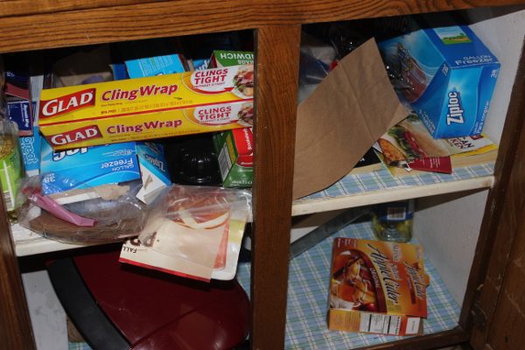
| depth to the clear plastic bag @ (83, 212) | 1.4 metres |
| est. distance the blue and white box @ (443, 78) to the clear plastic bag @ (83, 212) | 0.6 metres |
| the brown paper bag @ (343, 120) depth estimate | 1.4 metres |
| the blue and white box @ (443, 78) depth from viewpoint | 1.5 metres |
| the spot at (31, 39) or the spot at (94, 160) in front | The spot at (31, 39) |
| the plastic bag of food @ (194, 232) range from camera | 1.4 metres |
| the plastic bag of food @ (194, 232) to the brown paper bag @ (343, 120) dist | 0.3 metres |
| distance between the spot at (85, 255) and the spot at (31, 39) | 0.5 metres |
